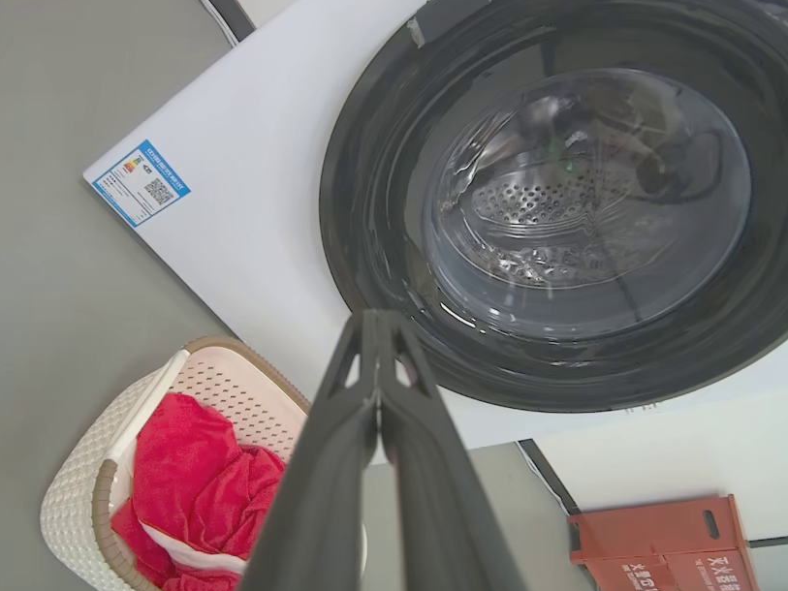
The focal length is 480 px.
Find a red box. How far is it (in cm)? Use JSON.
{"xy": [663, 552], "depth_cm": 119.2}
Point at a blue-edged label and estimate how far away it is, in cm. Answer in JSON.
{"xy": [141, 184], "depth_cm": 55.6}
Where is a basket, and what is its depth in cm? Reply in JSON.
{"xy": [215, 371], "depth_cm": 53.2}
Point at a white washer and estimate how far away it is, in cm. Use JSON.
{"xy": [233, 143], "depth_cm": 49.6}
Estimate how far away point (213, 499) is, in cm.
51.0
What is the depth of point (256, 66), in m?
0.44
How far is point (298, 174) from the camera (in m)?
0.50
